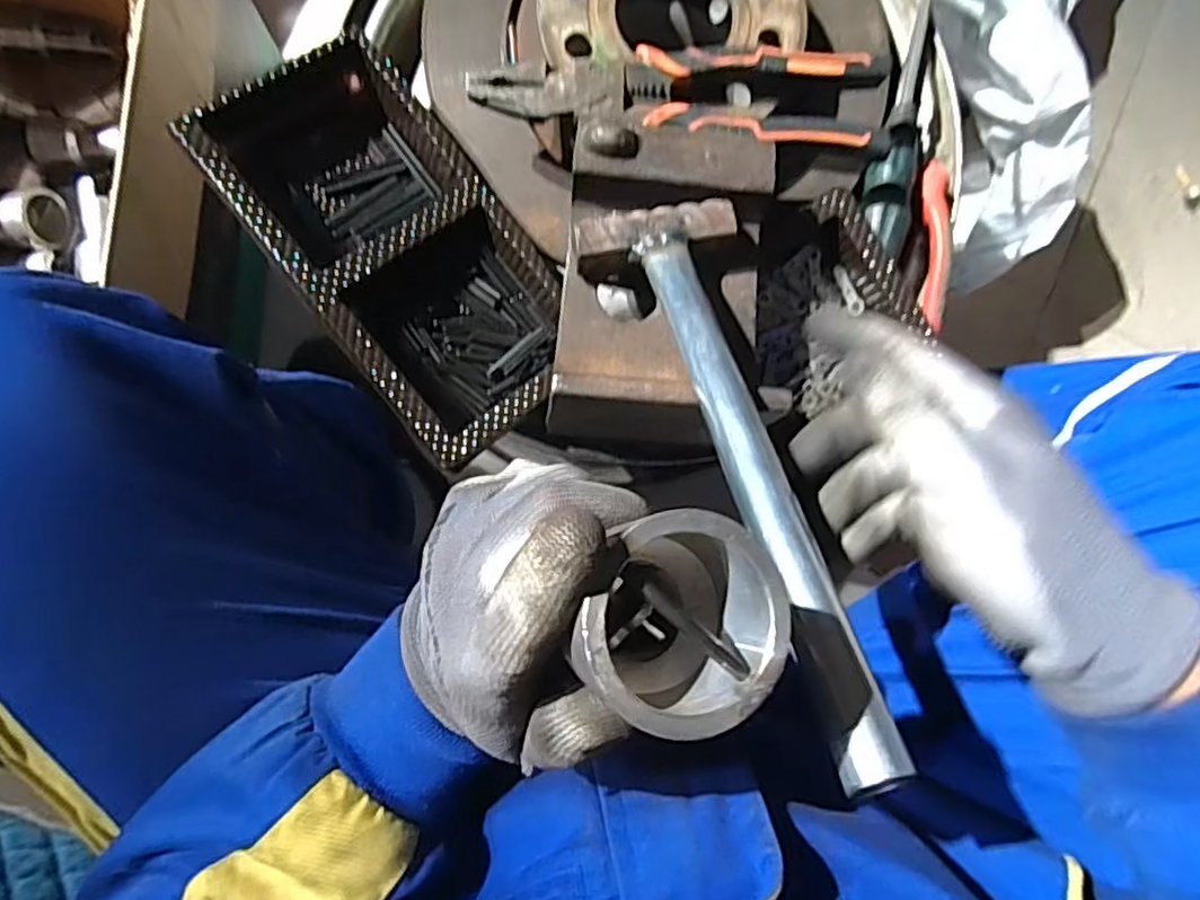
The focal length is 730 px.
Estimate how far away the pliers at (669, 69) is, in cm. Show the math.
Opposite edges: (465, 86), (887, 75)
Actual span parallel to the image plane ≈ 21.4 cm
Apparent span = √((887 − 465)² + (86 − 75)²) = 422 px
Depth = focal length × actual span / apparent span = 730 × 21.4 / 422 = 37.0 cm
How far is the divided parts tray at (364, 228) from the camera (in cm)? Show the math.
Opposite edges: (260, 76), (529, 414)
Actual span parallel to the image plane ≈ 23.5 cm
Apparent span = √((529 − 260)² + (414 − 76)²) = 432 px
Depth = focal length × actual span / apparent span = 730 × 23.5 / 432 = 39.7 cm
